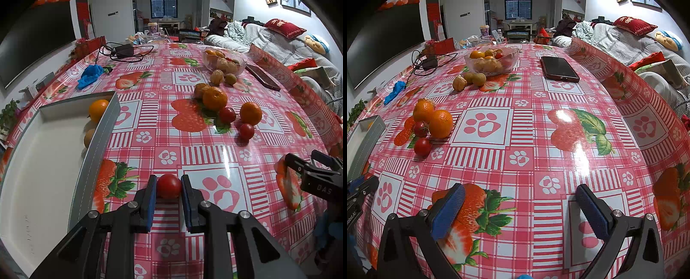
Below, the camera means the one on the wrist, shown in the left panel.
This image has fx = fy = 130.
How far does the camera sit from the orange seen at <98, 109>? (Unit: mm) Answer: Approximately 153 mm.
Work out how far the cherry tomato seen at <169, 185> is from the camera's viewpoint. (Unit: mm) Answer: I'd say 103 mm.
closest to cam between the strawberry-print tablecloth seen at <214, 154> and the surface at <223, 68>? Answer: The strawberry-print tablecloth seen at <214, 154> sits closer.
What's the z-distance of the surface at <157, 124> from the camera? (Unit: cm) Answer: Somewhere near 17.2 cm.
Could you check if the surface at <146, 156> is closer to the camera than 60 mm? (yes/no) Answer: No.
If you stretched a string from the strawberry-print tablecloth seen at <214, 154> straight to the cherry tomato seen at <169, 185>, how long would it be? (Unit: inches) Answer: About 2.8 in apart.
